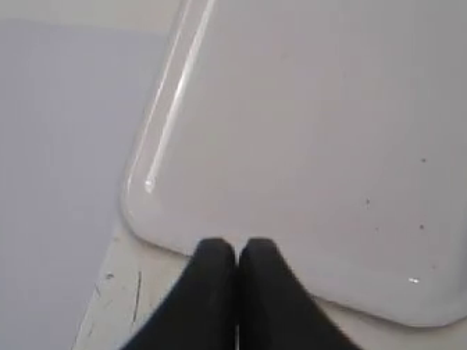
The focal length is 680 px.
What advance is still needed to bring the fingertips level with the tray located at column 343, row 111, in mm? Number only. 204
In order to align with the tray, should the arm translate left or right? right
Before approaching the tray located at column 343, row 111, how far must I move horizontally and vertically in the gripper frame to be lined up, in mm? right 56, down 27
